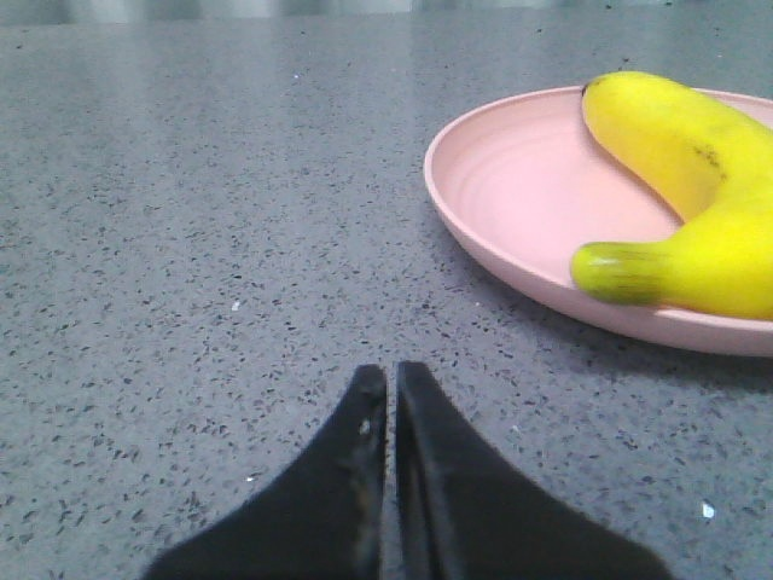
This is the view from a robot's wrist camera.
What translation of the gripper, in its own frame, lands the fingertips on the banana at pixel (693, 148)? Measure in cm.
12.0 centimetres right, 3.3 centimetres up, 13.2 centimetres forward
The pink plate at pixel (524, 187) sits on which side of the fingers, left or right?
right
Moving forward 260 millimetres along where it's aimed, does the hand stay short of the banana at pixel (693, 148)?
no
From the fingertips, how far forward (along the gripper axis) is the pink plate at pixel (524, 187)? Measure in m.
roughly 0.179 metres
